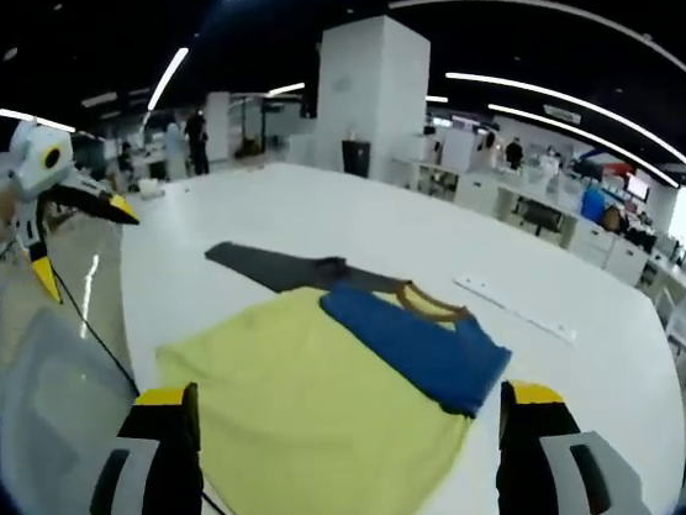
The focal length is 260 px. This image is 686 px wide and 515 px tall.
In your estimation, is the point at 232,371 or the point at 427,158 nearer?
the point at 232,371

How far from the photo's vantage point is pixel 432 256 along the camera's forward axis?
0.61m

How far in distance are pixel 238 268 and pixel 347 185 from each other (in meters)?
0.81

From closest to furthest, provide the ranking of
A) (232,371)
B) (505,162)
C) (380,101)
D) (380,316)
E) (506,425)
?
(506,425)
(232,371)
(380,316)
(380,101)
(505,162)

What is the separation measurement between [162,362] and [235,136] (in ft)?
20.86

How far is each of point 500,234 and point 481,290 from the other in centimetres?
43.5

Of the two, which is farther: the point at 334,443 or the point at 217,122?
the point at 217,122

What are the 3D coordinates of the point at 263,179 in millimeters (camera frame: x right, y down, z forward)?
(-420, -413, 1297)

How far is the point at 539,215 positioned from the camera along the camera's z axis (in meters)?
2.47

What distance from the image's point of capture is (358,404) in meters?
0.26

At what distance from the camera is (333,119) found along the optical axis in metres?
2.95

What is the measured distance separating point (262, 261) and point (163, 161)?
5.62m

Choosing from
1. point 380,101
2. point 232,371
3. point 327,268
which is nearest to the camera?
point 232,371

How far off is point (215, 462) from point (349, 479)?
13.6 cm

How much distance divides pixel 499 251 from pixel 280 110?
6271mm

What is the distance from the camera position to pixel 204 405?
0.779 feet

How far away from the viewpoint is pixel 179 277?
0.47m

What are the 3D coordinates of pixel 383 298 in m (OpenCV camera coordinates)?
(0.069, 0.070, 0.444)

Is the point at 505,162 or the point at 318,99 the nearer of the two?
the point at 318,99

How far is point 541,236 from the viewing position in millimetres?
2584

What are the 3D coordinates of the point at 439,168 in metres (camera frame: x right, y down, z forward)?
(0.932, -0.873, 2.319)

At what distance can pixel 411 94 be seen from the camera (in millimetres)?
2725

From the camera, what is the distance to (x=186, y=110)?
4269mm
